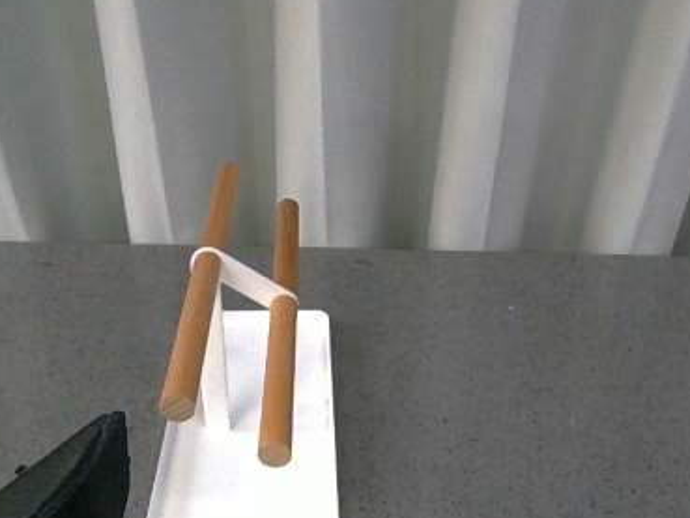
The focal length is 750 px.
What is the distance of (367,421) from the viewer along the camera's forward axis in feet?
1.641

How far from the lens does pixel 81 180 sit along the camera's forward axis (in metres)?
0.727

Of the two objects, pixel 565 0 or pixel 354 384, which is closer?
pixel 354 384

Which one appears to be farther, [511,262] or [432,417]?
[511,262]

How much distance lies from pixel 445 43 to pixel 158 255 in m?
0.318

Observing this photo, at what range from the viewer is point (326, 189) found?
673 millimetres

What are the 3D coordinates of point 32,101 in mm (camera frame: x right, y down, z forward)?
(-276, -139, 668)

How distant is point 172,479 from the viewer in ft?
1.463

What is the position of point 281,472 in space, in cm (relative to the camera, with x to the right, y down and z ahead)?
(-3.9, 13.1, 45.5)

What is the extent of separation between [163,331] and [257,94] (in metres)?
0.229

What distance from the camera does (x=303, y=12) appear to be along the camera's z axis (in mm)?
594

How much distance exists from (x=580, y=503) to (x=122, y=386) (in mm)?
316

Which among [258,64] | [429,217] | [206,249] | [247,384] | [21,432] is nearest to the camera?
[206,249]

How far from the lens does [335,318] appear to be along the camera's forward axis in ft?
1.991

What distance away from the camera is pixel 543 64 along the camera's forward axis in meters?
0.631

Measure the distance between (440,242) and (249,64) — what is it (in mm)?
240

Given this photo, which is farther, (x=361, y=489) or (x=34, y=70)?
(x=34, y=70)

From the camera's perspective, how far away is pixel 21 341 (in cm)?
57.0

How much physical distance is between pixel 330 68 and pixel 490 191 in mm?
185

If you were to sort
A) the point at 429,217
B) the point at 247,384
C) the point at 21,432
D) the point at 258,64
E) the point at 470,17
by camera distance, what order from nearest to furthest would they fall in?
1. the point at 21,432
2. the point at 247,384
3. the point at 470,17
4. the point at 258,64
5. the point at 429,217

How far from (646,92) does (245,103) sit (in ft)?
1.157

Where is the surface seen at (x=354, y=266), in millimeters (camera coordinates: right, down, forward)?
(9, 7, 681)

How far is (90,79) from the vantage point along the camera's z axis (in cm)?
66.5
